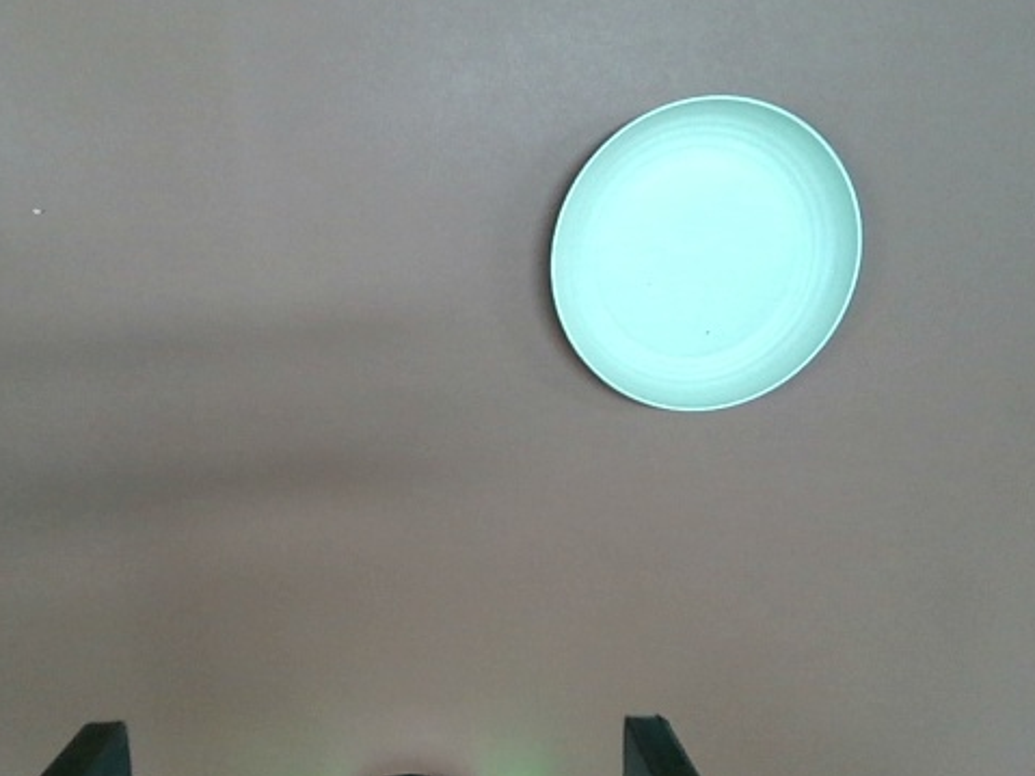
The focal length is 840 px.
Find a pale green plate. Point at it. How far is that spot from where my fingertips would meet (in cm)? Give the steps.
Where the fingertips would meet: at (377, 733), depth ≈ 16.4 cm
Pale green plate: at (709, 225), depth ≈ 61.5 cm
Ahead = object depth - fingertip depth = 61.5 - 16.4 = 45.1 cm
Right of the fingertips ≈ 21.5 cm
Down from the fingertips ≈ -21.0 cm
Total distance = sqrt(ahead^2 + right^2 + down^2) = sqrt(45.1^2 + 21.5^2 + (-21.0)^2) = 54.2 cm
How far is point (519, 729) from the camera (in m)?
0.74
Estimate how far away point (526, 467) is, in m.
0.67
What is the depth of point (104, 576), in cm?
69.9
